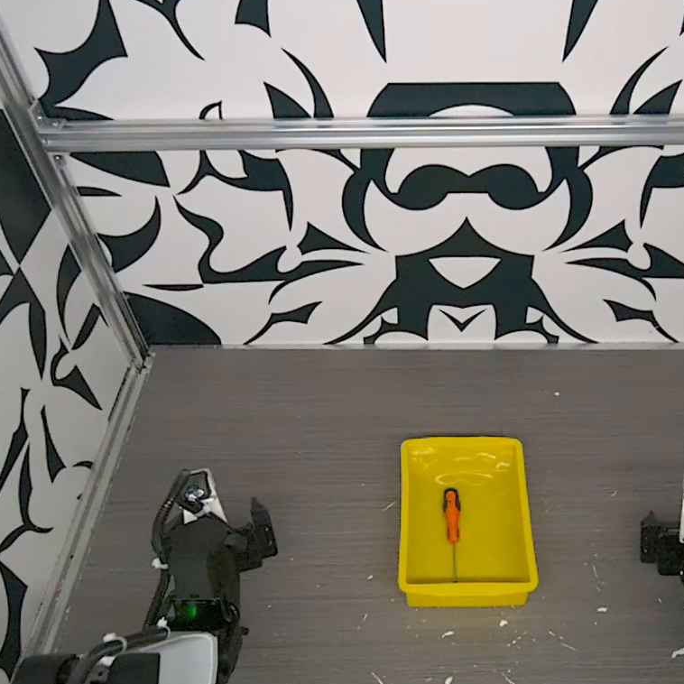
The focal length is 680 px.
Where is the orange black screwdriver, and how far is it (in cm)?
(451, 500), 100.5 cm
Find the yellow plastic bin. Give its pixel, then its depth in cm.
(494, 568), 96.7 cm
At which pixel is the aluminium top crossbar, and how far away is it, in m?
(216, 134), 0.956 m
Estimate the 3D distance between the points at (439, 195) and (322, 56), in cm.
26.2
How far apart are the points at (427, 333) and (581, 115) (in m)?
0.463
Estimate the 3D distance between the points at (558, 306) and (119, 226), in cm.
73.8
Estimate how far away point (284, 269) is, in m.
1.153
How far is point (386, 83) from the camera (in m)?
0.918
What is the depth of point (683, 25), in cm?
86.4
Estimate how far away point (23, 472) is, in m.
0.953
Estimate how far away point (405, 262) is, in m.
1.144
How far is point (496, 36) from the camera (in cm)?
87.4
